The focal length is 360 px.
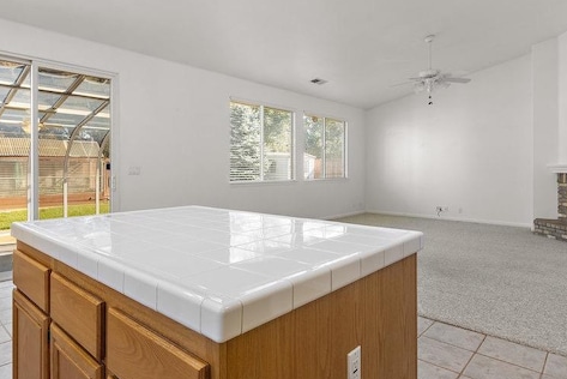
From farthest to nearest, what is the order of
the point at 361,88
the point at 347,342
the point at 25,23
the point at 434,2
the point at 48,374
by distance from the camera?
the point at 361,88
the point at 434,2
the point at 25,23
the point at 48,374
the point at 347,342

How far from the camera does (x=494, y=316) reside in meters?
2.76

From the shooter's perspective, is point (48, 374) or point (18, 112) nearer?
point (48, 374)

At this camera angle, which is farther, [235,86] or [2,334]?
[235,86]

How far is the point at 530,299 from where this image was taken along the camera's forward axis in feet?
10.3

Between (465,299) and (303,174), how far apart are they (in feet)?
14.6

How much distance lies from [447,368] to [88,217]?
2055mm

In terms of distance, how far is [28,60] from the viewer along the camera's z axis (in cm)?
349

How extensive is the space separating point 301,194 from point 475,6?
13.3 ft

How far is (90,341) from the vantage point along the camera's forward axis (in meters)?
0.91

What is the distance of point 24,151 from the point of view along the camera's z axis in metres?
5.88

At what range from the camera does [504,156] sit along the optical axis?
7.21 meters

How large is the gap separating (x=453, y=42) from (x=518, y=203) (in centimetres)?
342

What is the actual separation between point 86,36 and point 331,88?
179 inches

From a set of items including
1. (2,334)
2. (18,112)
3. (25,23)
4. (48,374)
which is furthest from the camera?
(18,112)

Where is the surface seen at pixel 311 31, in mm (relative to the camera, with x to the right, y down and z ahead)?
(346, -2047, 4628)

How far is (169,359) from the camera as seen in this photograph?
0.67 metres

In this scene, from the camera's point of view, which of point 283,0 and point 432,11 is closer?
point 283,0

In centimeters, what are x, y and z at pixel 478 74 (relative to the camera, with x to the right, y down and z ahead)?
(390, -231, 743)

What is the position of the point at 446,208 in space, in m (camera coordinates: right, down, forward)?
(3.47, 0.39, 7.95)

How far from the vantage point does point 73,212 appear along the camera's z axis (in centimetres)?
622

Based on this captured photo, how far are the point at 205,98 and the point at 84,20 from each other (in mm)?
1997

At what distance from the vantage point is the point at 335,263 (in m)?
0.82
